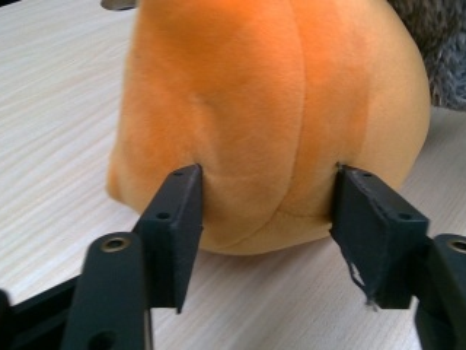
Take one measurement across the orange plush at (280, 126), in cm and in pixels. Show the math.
Actual size ≈ 12.1 cm
Endpoints: (120, 126), (427, 126)
Size in pixels = 427 - 120 = 307 px
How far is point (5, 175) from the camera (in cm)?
19.1
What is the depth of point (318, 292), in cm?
14.8
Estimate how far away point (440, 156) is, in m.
0.200
